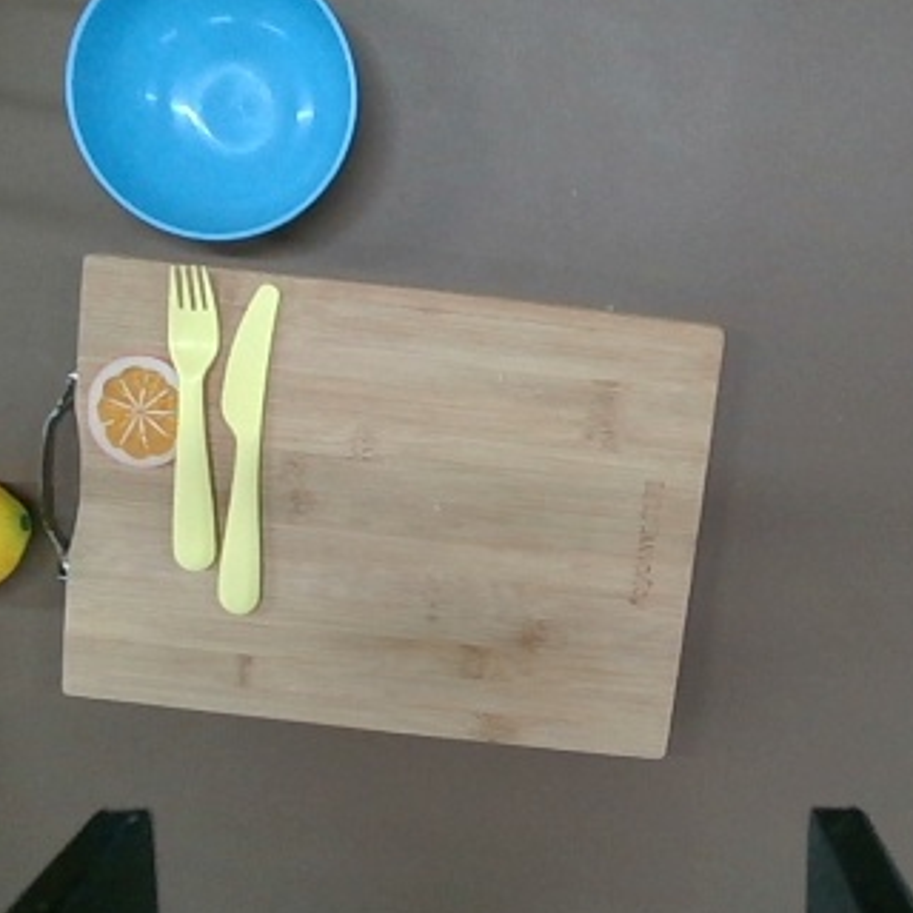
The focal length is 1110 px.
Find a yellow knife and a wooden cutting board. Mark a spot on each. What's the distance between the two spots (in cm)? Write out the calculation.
Yellow knife: pixel (243, 389), depth ≈ 56.5 cm
Wooden cutting board: pixel (483, 480), depth ≈ 57.6 cm
Difference in the image plane ≈ 13.1 cm
Depth difference = 57.6 - 56.5 = 1.1 cm
Total distance = sqrt(difference in the image plane^2 + depth difference^2) = sqrt(13.1^2 + 1.1^2) = 13.1 cm
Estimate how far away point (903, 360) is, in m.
0.586
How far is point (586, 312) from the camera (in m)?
0.565
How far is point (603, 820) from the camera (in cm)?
61.9
